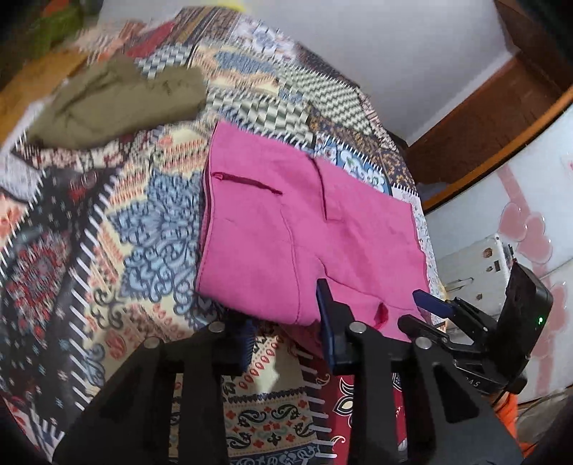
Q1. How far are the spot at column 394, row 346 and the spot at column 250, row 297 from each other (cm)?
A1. 7.0 cm

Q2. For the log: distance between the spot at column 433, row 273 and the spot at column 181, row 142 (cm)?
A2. 42.2 cm

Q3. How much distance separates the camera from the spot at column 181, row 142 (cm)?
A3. 17.4 cm

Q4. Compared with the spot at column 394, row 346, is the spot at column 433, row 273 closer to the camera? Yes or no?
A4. no

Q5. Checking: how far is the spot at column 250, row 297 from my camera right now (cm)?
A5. 10.4 cm

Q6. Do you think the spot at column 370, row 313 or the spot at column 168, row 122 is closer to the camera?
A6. the spot at column 370, row 313

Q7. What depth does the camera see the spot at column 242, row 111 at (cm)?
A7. 24.0 cm

